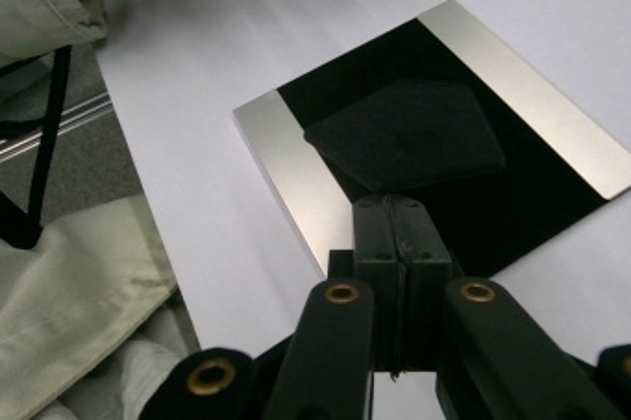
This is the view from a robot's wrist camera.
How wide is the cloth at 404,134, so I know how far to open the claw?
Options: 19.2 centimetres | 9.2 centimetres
9.2 centimetres
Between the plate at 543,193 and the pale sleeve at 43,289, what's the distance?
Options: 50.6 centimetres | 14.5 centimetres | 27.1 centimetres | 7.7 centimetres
27.1 centimetres
